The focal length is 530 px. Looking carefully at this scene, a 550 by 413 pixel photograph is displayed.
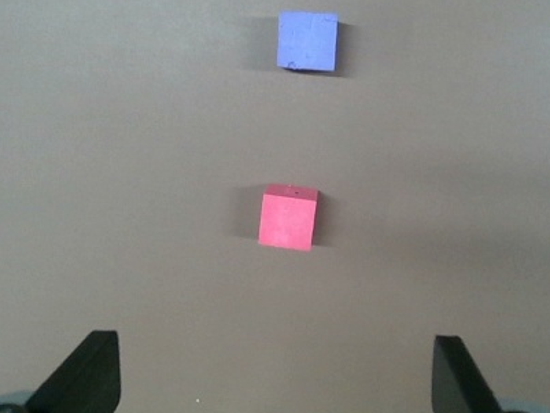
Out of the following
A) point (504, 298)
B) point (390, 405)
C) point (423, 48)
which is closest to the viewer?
point (423, 48)

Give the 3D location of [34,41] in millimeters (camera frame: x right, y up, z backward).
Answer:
(-287, 198, -640)

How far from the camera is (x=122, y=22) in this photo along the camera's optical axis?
24.57 inches

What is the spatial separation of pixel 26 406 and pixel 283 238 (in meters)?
0.485

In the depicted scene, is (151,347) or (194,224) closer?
(194,224)

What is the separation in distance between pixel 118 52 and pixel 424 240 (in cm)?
43.3

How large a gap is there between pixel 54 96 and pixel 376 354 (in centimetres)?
51.4

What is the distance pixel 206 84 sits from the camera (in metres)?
0.631

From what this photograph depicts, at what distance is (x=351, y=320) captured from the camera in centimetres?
68.2

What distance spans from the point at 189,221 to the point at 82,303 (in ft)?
0.598

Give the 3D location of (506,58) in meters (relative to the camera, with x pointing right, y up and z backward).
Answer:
(0.269, 0.172, -0.588)

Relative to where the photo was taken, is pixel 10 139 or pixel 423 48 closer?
pixel 423 48

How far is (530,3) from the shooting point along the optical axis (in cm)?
57.2

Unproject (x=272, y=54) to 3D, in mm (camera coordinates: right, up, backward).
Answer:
(-3, 179, -615)

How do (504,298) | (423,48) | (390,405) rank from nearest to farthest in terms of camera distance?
(423,48) → (504,298) → (390,405)

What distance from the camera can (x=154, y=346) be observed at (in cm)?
71.8

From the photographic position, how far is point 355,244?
2.159 feet

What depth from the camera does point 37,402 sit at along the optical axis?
0.122m

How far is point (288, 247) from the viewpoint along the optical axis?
1.997ft

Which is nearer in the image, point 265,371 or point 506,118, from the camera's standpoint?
point 506,118

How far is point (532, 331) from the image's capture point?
0.661m

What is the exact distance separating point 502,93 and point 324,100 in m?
0.210

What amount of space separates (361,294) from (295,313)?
8.7cm
